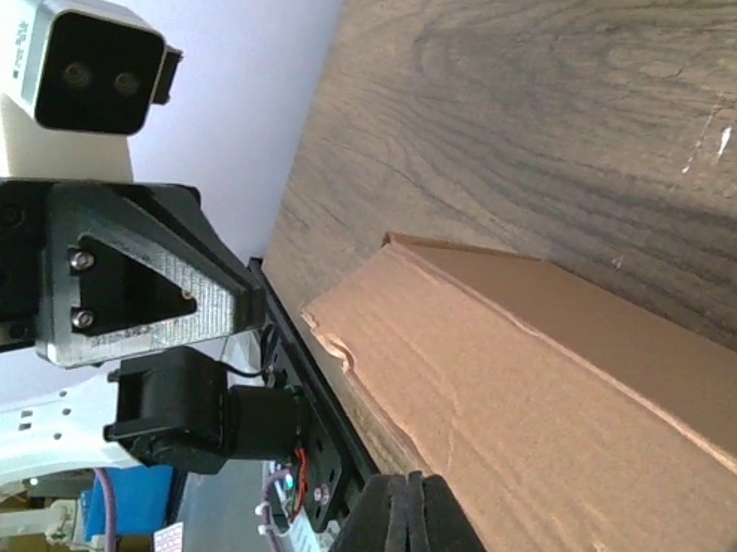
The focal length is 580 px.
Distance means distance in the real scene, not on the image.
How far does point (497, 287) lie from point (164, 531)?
0.849 meters

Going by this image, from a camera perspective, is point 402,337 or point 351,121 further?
point 351,121

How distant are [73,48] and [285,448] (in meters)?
0.365

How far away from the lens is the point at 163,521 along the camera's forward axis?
37.18 inches

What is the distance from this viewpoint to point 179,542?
2.702 feet

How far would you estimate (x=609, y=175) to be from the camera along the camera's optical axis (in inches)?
10.52

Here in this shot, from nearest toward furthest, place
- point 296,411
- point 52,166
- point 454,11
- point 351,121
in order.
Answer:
point 52,166, point 454,11, point 296,411, point 351,121

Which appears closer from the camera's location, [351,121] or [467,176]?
[467,176]

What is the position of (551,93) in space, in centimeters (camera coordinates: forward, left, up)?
(31.4, -9.9, 9.9)

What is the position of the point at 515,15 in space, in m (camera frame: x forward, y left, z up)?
(0.356, -0.090, 0.159)

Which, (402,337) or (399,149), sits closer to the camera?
(402,337)

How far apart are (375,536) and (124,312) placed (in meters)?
0.180

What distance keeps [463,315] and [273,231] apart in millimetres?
536

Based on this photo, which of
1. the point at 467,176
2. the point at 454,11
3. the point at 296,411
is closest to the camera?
the point at 467,176

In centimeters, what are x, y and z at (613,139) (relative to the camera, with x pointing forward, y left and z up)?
(26.9, -11.5, 6.4)

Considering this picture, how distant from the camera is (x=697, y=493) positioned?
0.365 feet

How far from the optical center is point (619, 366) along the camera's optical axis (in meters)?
0.153

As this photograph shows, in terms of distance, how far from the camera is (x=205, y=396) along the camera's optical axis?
1.466 feet

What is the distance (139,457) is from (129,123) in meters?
0.296

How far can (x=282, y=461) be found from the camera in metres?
0.504

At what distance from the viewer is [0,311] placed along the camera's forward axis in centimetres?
21.1

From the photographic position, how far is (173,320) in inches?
7.79

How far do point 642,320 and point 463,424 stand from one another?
10.4cm
